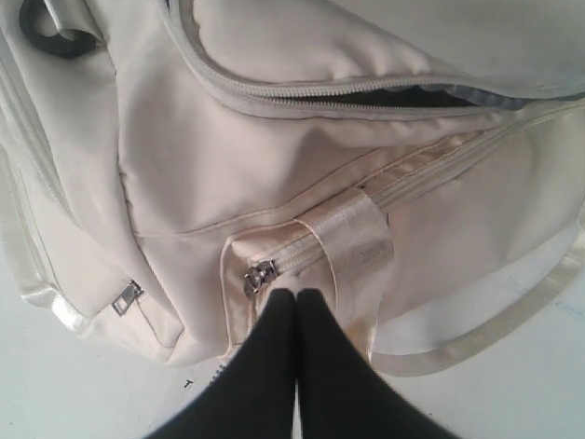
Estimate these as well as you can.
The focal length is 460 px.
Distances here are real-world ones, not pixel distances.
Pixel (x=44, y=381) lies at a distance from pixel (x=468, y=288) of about 0.32 metres.
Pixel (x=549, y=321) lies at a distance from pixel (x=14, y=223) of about 0.41 metres.
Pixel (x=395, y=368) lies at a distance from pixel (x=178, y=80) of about 0.25 metres.
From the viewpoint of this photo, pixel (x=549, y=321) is 0.37 metres away.
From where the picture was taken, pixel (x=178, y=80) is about 0.20 metres away.
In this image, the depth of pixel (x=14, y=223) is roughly 0.33 metres.
